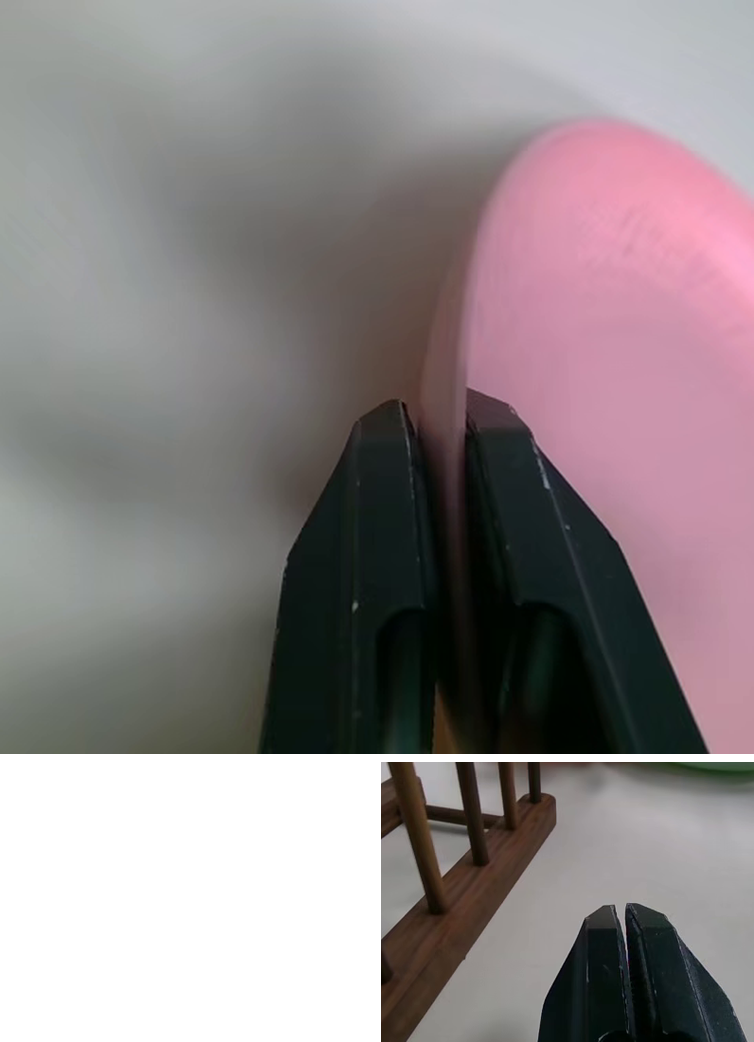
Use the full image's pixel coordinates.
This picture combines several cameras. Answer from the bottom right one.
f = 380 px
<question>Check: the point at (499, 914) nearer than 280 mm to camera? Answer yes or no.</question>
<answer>Yes.</answer>
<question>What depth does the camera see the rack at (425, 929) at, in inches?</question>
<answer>6.1 in.</answer>
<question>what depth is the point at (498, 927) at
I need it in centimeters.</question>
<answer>18.5 cm.</answer>
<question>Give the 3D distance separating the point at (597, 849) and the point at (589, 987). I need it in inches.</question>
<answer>7.0 in.</answer>
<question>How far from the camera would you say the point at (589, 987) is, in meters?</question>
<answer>0.067 m.</answer>
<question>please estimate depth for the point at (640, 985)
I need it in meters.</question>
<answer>0.071 m.</answer>
